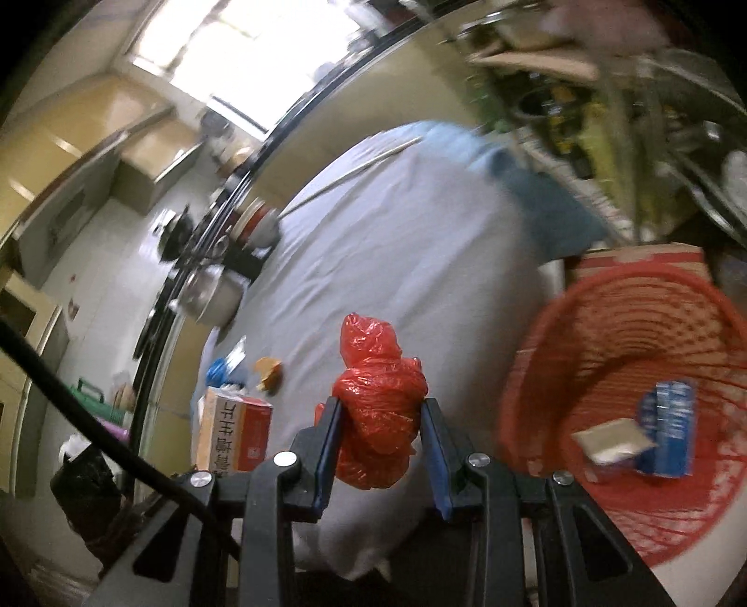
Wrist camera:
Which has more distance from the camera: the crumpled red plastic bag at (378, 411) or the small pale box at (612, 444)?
the small pale box
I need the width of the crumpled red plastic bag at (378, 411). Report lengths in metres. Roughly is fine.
approx. 0.03 metres
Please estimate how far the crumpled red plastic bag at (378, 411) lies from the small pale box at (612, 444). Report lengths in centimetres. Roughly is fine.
approx. 22 centimetres
